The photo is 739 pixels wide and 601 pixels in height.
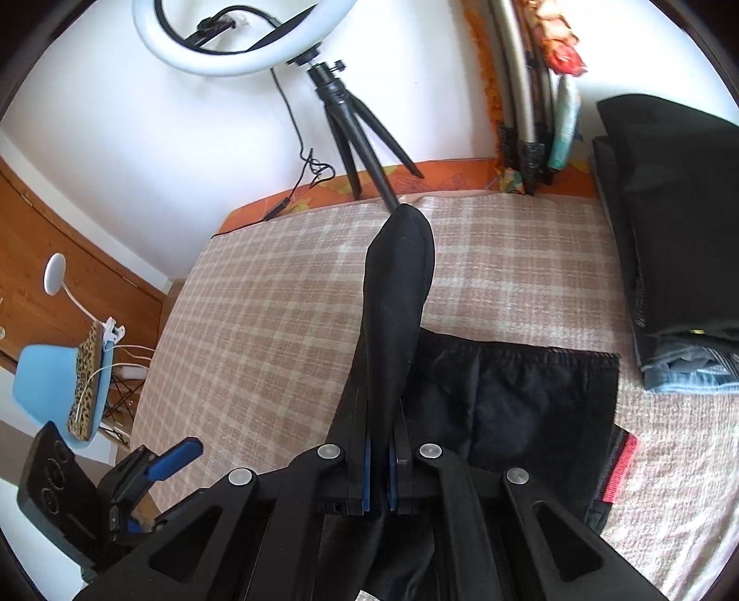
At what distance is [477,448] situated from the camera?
172 millimetres

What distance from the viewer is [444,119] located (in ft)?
0.969

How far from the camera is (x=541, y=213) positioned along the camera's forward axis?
0.249 metres

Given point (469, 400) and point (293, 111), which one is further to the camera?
point (293, 111)

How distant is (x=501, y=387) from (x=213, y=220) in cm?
81.9

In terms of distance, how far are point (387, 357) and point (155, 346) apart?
5.566 feet

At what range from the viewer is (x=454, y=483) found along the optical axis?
61 millimetres

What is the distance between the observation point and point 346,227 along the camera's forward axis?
358 millimetres

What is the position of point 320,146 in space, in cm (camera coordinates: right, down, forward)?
(-8.4, -28.1, 39.7)

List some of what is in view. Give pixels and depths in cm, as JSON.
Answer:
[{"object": "checked bedspread", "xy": [276, 301], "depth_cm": 35.3}, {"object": "black pants", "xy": [522, 407], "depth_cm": 16.8}]

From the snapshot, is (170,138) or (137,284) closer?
(170,138)

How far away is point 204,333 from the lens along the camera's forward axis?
0.407 metres

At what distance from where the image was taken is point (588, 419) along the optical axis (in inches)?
5.66

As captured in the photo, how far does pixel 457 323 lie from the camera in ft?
0.788

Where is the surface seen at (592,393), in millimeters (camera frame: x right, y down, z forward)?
(153, 51, 148)

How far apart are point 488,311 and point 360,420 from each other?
0.180 meters

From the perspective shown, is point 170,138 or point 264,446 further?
point 170,138

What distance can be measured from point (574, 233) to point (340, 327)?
26.3 cm
